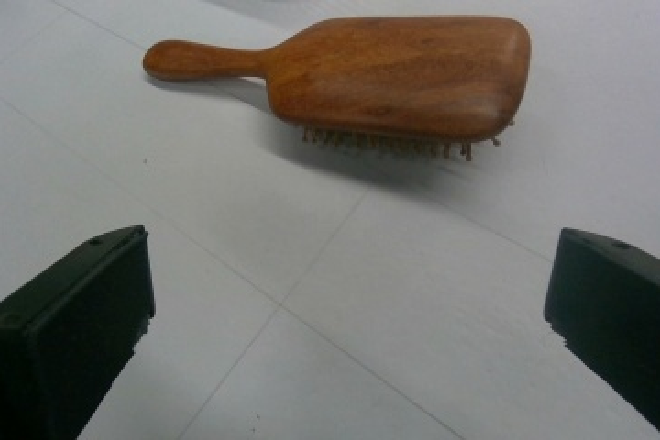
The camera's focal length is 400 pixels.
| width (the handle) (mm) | 22 |
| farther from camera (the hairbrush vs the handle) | handle |
